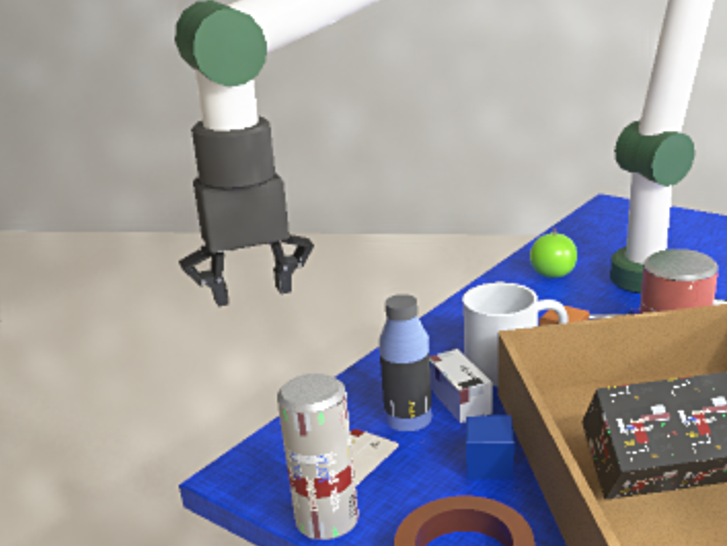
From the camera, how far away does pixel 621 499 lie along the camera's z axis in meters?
0.709

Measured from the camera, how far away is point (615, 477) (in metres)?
0.677

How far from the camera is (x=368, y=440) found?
2.697ft

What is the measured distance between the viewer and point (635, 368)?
0.873 meters

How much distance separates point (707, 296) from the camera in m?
0.861

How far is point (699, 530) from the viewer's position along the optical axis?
66.7 cm

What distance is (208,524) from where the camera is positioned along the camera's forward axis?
2.001 metres

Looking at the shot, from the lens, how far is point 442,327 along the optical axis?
3.345 ft

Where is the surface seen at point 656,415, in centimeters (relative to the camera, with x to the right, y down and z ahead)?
(24.0, 11.7, 68.9)

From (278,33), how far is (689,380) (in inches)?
18.12

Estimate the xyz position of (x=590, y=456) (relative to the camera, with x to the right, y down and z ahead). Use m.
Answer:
(0.207, 0.168, 0.766)

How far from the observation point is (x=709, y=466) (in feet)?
2.229

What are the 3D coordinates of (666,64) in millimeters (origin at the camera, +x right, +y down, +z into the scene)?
(340, -233, 970)
